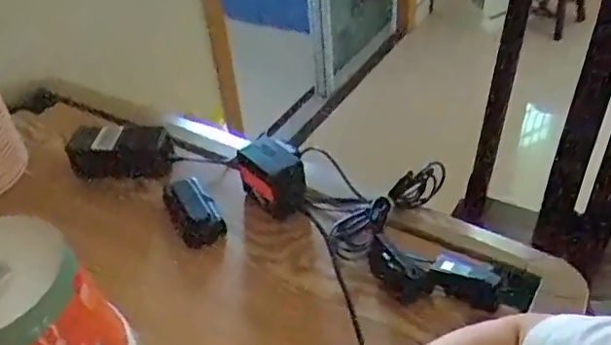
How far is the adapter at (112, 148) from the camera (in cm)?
79.7
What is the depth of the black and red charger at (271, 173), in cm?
70.8
